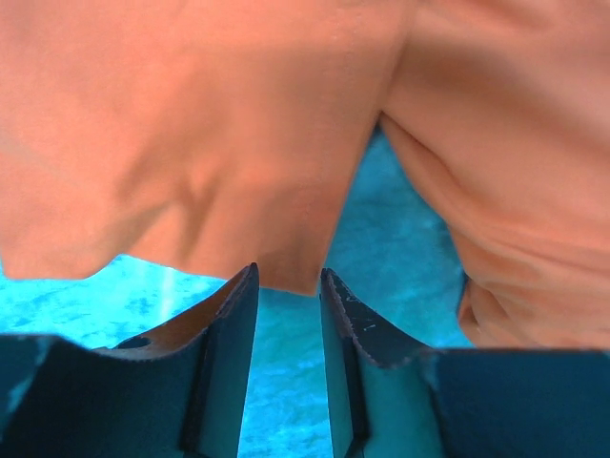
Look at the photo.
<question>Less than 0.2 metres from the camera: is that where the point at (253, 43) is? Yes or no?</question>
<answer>Yes.</answer>
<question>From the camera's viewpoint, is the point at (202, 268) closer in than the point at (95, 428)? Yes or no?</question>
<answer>No.</answer>
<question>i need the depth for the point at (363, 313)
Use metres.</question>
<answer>0.097 metres.</answer>
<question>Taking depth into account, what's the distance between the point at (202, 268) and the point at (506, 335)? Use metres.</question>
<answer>0.130 metres.</answer>
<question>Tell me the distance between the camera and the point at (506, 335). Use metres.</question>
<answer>0.154 metres.</answer>
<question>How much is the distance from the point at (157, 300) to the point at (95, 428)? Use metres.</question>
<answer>0.122 metres.</answer>
